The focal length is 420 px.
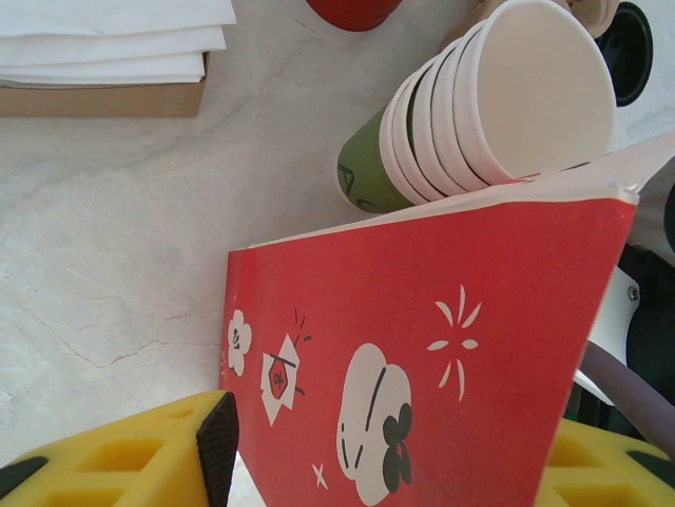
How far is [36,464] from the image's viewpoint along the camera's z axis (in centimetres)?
6.1

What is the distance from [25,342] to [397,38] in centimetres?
35.4

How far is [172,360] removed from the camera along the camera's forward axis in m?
0.278

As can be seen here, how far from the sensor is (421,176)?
0.660ft

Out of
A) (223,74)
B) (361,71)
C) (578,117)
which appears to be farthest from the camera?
(361,71)

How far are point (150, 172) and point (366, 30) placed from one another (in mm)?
208

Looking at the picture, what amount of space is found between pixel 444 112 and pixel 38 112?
0.232 meters

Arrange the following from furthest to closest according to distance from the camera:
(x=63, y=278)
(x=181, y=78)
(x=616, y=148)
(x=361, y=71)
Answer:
(x=616, y=148)
(x=361, y=71)
(x=63, y=278)
(x=181, y=78)

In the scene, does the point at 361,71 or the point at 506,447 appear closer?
the point at 506,447

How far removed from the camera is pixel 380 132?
0.230 meters

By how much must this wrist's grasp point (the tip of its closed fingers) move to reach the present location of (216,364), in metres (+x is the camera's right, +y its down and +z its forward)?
(-0.081, 0.042, 0.196)

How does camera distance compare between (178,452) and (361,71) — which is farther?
(361,71)

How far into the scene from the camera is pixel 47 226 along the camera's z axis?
25.2 centimetres

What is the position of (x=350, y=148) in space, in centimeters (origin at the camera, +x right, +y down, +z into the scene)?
(1.3, -7.4, 28.8)

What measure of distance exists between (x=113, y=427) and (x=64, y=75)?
0.679 feet

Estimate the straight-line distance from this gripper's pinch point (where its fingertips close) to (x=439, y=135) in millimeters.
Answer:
129

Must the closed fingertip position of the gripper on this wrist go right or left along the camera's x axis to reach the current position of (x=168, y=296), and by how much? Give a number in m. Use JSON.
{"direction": "left", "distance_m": 0.111}

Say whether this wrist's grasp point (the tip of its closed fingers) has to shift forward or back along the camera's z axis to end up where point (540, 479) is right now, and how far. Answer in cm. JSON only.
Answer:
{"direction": "back", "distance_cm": 3.8}

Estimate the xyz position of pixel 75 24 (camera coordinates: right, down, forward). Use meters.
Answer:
(-0.129, -0.116, 0.206)

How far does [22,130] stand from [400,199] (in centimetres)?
23.1

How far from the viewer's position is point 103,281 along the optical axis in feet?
0.863

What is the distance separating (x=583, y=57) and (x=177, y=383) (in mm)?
299

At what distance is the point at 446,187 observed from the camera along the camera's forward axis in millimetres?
191

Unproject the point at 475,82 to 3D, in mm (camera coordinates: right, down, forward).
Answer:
(56, -67, 161)

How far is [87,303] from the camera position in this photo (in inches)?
10.20

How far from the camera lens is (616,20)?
0.377m

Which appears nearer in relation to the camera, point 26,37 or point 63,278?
point 26,37
